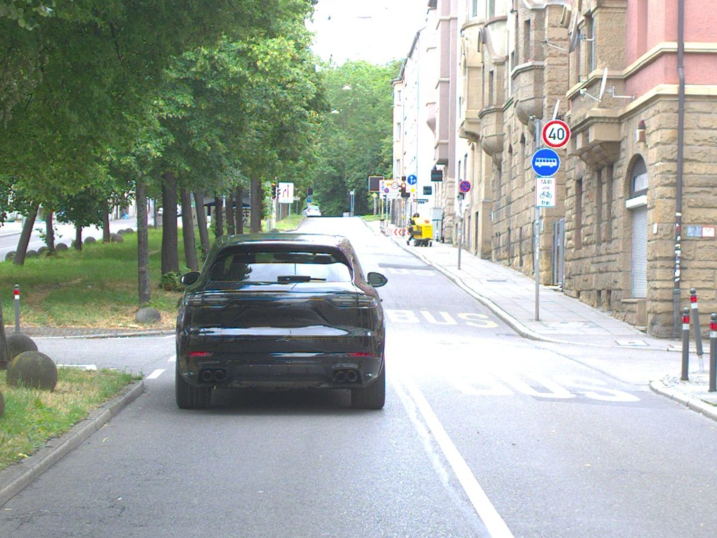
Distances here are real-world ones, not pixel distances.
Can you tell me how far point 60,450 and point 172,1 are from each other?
320 inches

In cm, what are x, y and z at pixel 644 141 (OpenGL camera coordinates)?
(600, 264, -4041)

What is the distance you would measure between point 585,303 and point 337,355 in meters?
29.5

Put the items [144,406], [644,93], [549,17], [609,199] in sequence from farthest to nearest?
[549,17], [609,199], [644,93], [144,406]

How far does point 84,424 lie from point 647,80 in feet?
89.4

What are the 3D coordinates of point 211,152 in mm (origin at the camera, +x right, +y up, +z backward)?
(-2845, 2249, -37314)

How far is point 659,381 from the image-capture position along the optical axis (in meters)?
24.6

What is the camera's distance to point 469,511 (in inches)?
451

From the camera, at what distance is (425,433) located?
16.4 meters

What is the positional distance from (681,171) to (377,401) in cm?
1994

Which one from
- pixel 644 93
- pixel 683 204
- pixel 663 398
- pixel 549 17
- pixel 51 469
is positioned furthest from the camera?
pixel 549 17

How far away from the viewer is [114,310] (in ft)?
122

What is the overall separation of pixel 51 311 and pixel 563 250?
72.8ft

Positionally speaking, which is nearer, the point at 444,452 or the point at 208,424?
the point at 444,452

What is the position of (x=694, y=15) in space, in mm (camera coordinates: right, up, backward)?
(6385, 4780, -36657)

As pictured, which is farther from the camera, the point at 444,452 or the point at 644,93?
the point at 644,93

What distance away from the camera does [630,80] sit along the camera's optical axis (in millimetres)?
41296

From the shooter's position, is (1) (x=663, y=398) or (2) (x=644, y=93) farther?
(2) (x=644, y=93)

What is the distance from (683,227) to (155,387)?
18.5m

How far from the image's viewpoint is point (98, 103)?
2191 centimetres

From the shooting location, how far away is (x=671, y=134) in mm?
37193

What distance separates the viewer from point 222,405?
58.2 ft

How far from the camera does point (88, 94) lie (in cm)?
2197
